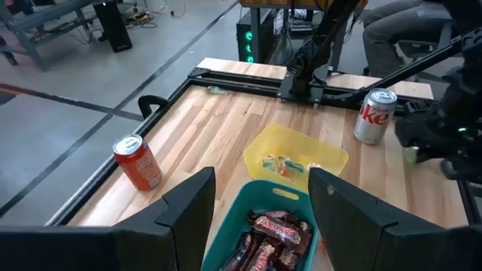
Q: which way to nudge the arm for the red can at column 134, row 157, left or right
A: left
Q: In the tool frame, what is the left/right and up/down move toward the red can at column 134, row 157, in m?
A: left 0.216, then down 0.138
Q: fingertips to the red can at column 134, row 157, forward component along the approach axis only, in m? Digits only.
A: 0.323
